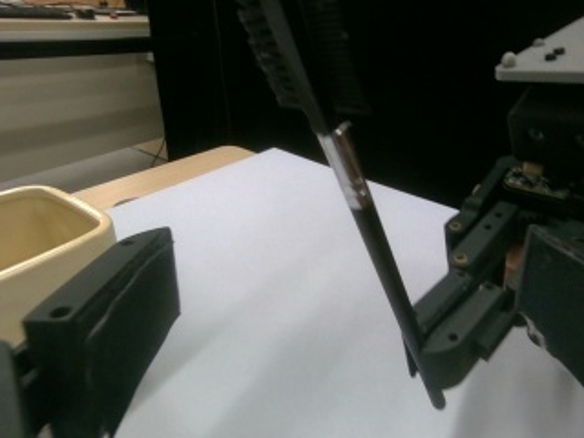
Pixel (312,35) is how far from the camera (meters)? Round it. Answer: 0.07
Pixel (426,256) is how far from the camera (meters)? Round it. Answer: 0.41
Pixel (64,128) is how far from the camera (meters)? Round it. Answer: 1.48
